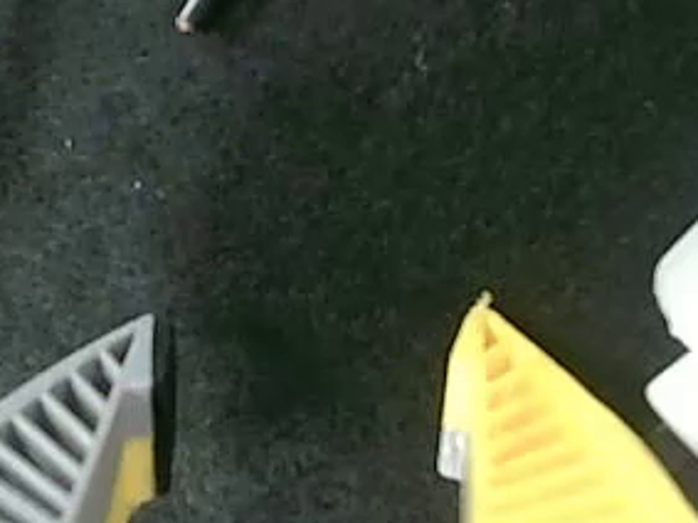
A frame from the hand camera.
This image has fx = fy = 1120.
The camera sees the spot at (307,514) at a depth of 5.3 inches.
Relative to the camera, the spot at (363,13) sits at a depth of 4.8 inches.
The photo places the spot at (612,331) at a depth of 5.0 inches.
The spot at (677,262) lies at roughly 4.8 inches from the camera.
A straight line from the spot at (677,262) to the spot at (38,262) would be 2.8 inches long.
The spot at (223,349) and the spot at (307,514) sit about 0.9 inches from each other.
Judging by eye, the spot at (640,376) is 5.0 inches from the camera.
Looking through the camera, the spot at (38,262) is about 5.2 inches away.
